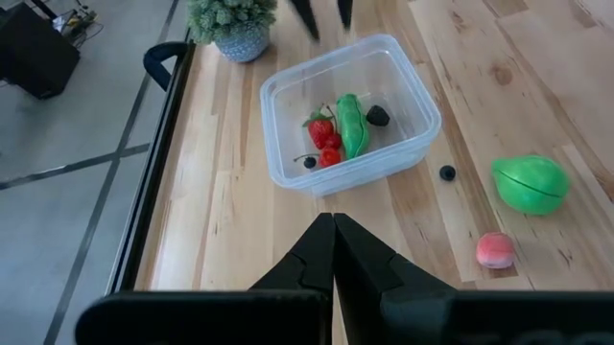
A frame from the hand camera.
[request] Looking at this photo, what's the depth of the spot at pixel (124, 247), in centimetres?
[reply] 38.9 centimetres, roughly.
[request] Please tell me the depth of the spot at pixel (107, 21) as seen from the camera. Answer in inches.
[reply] Estimated at 142.6 inches.
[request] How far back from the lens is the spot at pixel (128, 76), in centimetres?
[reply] Its depth is about 274.8 centimetres.
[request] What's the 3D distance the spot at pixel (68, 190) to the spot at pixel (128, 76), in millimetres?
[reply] 1159 millimetres or so.
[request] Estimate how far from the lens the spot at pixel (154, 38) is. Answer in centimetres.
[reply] Maybe 297.4 centimetres.
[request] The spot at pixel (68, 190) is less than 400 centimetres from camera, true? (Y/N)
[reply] Y
